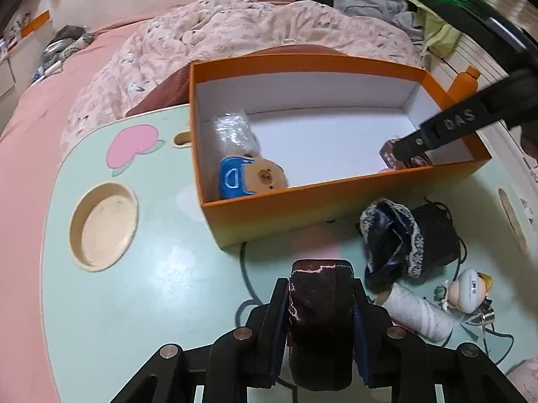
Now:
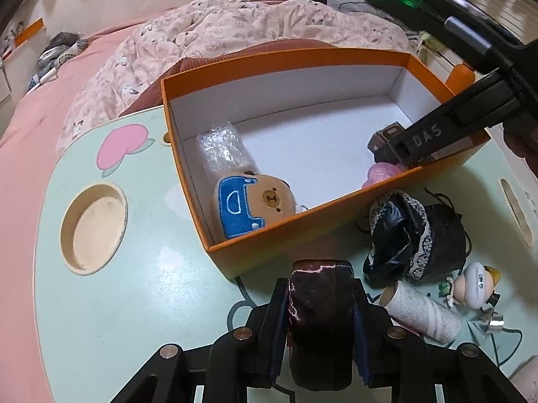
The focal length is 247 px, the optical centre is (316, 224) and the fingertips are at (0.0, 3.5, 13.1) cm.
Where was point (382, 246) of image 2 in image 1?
[377, 249]
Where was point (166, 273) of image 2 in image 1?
[177, 272]
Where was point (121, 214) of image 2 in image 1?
[131, 213]
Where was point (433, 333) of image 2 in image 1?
[426, 332]
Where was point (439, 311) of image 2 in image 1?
[432, 312]
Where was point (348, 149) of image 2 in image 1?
[354, 151]
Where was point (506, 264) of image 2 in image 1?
[501, 269]
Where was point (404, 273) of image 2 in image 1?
[404, 274]
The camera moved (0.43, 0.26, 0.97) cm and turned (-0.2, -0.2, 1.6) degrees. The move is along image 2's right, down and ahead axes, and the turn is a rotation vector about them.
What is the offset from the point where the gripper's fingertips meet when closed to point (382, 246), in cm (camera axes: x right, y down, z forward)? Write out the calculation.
In image 1: (377, 249)
Lens distortion: small
Corrected for the turn = (377, 249) rotated by (0.2, 0.2, -1.6) degrees = (379, 246)
Parallax in x = 379 - 382 = -3 px, too small to triangulate
Depth by eye ≈ 14.4 cm
Right of the camera = (x - centre x) × depth / focal length = (382 - 316) × 14.4 / 247 = 3.8 cm
Down from the camera = (y - centre y) × depth / focal length = (246 - 224) × 14.4 / 247 = 1.3 cm
Offset = (right, down, depth) - fingertips = (3.8, 1.3, 14.4) - (0.0, 3.5, 13.1) = (3.8, -2.2, 1.3) cm
Between the fingers? no
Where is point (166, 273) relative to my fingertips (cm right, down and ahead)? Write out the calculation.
In image 1: (177, 272)
Lens distortion: too large to triangulate
Depth by eye ≈ 14.0 cm
Right of the camera ≈ -10.0 cm
Down from the camera ≈ 3.3 cm
Offset = (right, down, depth) - fingertips = (-10.0, 3.3, 14.0) - (0.0, 3.5, 13.1) = (-10.0, -0.2, 0.9) cm
Between the fingers? no
